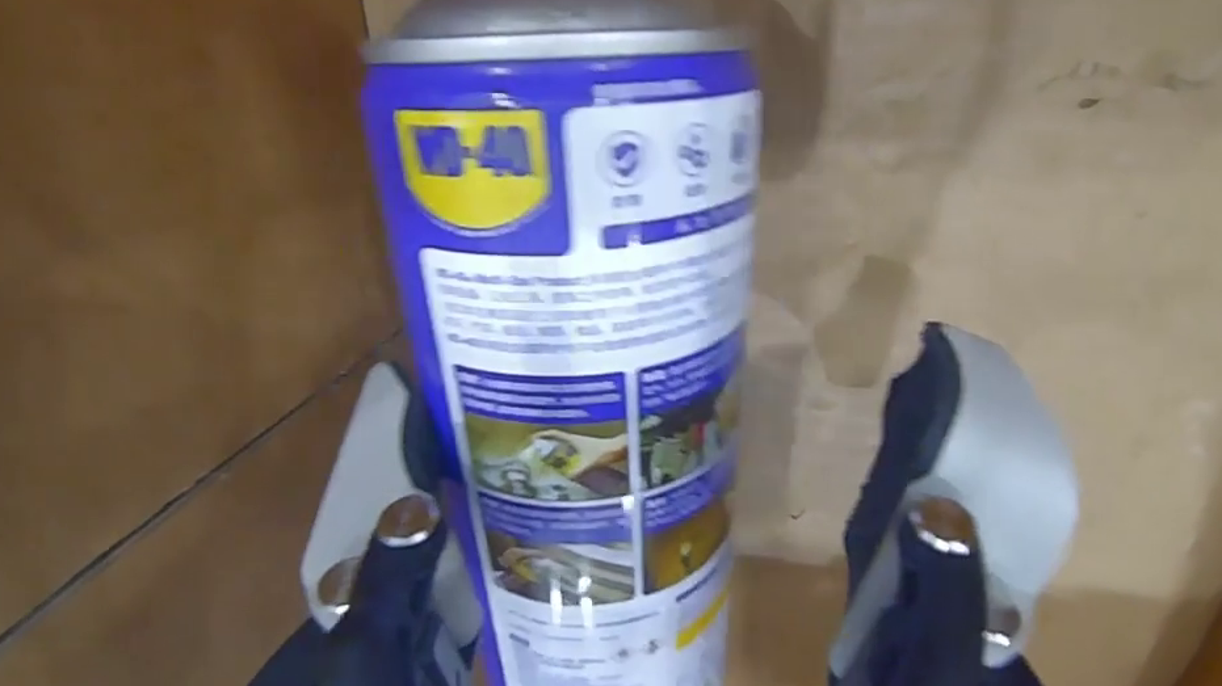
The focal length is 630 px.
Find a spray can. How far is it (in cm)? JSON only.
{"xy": [562, 109], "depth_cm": 7.1}
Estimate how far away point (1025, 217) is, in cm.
12.5
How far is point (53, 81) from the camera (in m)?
0.08
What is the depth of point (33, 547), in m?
0.08
